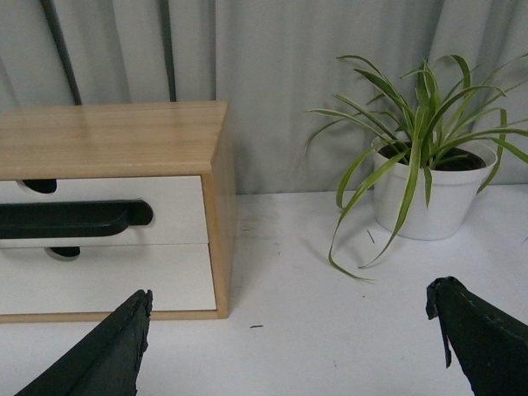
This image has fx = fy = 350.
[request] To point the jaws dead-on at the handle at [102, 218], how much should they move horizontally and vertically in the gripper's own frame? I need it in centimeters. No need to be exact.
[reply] 15 centimeters to the left, then 10 centimeters down
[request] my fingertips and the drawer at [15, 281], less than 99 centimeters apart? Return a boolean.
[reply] True
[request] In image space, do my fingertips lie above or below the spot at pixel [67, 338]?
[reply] Above
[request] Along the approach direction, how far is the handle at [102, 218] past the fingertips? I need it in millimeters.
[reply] 202 millimeters
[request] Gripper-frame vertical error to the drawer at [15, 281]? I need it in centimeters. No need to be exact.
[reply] 19 centimeters down
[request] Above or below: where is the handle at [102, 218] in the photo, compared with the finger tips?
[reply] Above
